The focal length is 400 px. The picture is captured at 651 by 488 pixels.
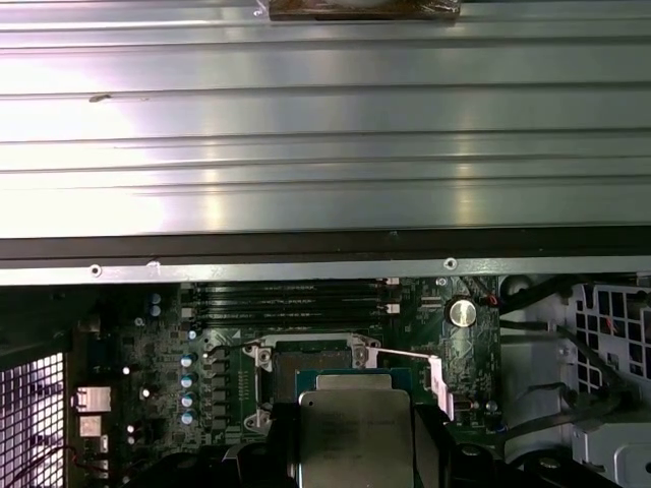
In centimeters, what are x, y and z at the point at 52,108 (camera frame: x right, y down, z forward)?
(-22.9, -11.8, 33.3)

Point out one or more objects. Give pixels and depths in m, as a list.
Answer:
- cpu (356, 437): 0.142 m

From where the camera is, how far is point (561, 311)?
323 millimetres

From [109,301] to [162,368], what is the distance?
2.54 inches

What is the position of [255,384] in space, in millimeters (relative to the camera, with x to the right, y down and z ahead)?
(-51, 100, 295)

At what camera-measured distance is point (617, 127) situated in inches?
13.39

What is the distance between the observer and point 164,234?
33.4cm

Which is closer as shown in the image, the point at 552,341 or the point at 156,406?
the point at 156,406

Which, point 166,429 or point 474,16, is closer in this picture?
point 166,429

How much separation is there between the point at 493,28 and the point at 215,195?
276mm

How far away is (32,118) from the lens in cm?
33.2

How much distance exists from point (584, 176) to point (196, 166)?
328 millimetres

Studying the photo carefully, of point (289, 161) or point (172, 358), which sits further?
point (289, 161)

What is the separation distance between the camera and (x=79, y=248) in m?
0.156

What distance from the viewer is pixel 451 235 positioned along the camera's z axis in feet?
0.514

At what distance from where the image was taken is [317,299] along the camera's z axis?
0.302 m

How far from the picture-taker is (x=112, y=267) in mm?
155

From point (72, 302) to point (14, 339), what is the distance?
0.120ft
